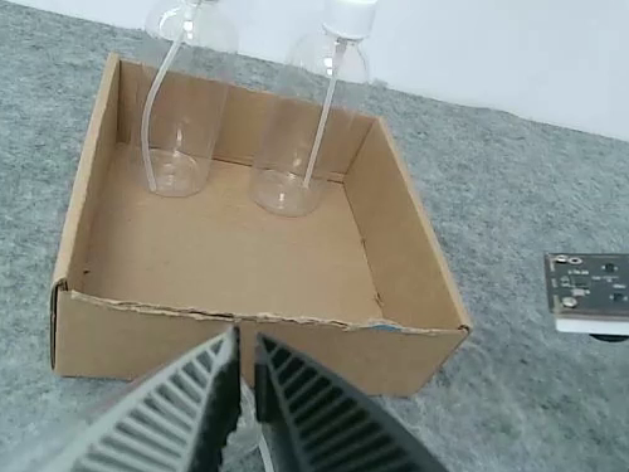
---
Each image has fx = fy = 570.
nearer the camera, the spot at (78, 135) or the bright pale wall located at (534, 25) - the spot at (78, 135)
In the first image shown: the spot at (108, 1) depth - 50 cm
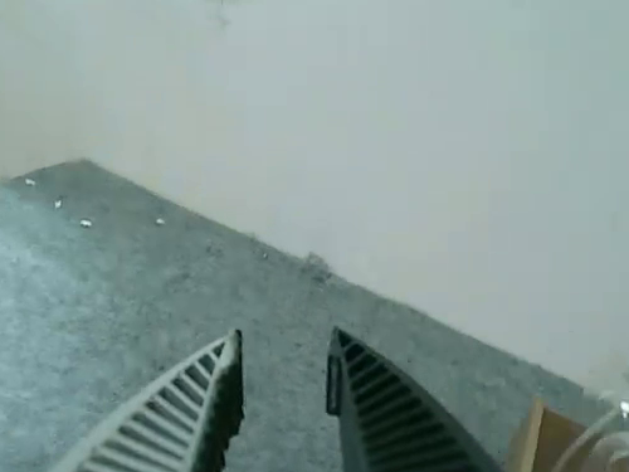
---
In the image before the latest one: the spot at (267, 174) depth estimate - 39 cm
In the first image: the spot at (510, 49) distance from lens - 58 cm
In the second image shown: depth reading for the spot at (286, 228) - 63 cm
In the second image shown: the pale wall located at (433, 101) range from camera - 52 cm
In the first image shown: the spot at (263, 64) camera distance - 56 cm
